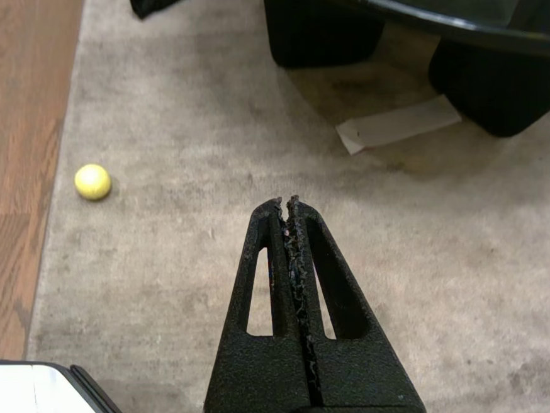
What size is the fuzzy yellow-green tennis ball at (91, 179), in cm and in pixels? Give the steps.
Real span ≈ 6.7 cm
Endpoints: (84, 165), (100, 198)
Span in the image = √((100 − 84)² + (198 − 165)²) = 37 px
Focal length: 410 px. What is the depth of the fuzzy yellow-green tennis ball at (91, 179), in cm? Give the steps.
Distance from the camera = focal length × real span / span in the image = 410 × 6.7 / 37 = 74.2 cm
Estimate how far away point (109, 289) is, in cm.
71.6
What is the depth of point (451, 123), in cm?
88.3
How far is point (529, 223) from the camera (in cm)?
77.8
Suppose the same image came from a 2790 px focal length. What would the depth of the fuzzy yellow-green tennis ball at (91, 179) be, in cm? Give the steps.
Distance from the camera = focal length × real span / span in the image = 2790 × 6.7 / 37 = 505.2 cm
